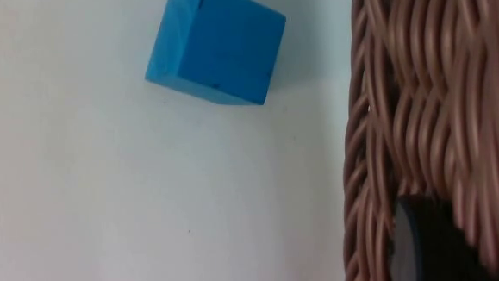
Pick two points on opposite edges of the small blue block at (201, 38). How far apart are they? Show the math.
Physical size ≈ 6.6 cm
Edges: (160, 26), (274, 61)
Size in pixels = √((274 − 160)² + (61 − 26)²) = 119 px
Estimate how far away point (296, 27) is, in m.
0.342
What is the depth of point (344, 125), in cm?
35.8
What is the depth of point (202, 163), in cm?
30.8
